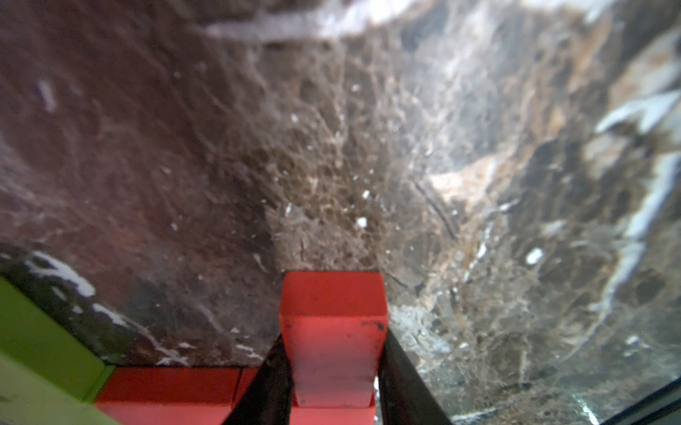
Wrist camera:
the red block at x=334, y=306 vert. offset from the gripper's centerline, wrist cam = up by 0.035 metres
